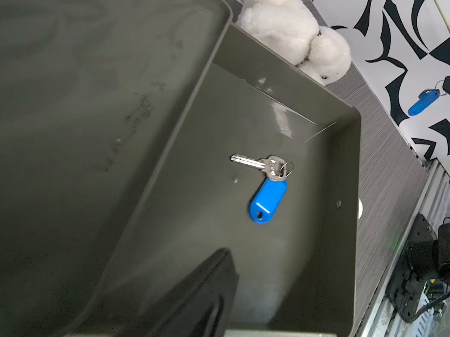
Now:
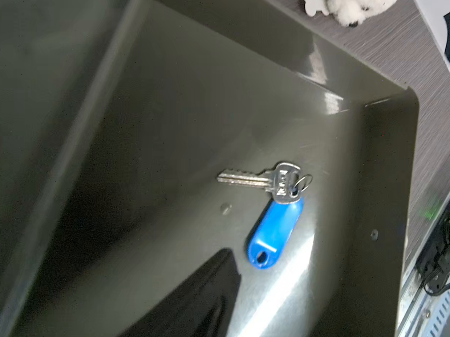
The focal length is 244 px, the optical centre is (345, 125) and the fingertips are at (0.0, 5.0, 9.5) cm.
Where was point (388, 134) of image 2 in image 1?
[342, 142]
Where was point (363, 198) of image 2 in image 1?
[329, 187]
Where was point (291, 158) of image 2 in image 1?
[278, 154]
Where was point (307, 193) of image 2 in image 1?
[290, 179]
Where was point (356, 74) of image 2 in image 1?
[320, 100]
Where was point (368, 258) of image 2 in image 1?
[335, 222]
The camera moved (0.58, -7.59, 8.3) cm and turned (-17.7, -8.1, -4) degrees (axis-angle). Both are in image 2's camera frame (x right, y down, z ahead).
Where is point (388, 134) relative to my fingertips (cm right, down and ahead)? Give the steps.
Same point in image 1: (342, 142)
Lens distortion: small
Corrected for the turn = (342, 142) rotated by (17.7, 8.1, 4) degrees = (379, 66)
Parallax in y = 66 - 134 = -68 px
Pixels from centre = 66 - 125 = -59 px
Depth = (focal length * move down - pixels from centre * move ahead) / parallax = (244 * (-7.59) - (-59) * 8.3) / (-68) = (-1851.96 - (-489.7)) / (-68) = -1362.26 / (-68) = 20.0 cm
Right of the camera = (x - centre x) * depth / focal length = (388 - 345) * 20.0 / 244 = 3.5 cm
Down from the camera = (y - centre y) * depth / focal length = (134 - 125) * 20.0 / 244 = 0.7 cm
Offset = (right, down, depth) - fingertips = (3.5, 0.7, 20.0) - (0.0, 5.0, 9.5) = (3.5, -4.3, 10.5) cm
Between the fingers? no
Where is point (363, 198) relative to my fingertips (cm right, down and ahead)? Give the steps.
Same point in image 1: (329, 187)
Lens distortion: small
Corrected for the turn = (329, 187) rotated by (17.7, 8.1, 4) degrees = (362, 110)
Parallax in y = 110 - 198 = -88 px
Pixels from centre = 110 - 125 = -15 px
Depth = (focal length * move down - pixels from centre * move ahead) / parallax = (244 * (-7.59) - (-15) * 8.3) / (-88) = (-1851.96 - (-124.5)) / (-88) = -1727.46 / (-88) = 19.6 cm
Right of the camera ~ 1.4 cm
Down from the camera ~ 5.5 cm
Offset = (right, down, depth) - fingertips = (1.4, 5.5, 19.6) - (0.0, 5.0, 9.5) = (1.4, 0.5, 10.1) cm
Between the fingers? no
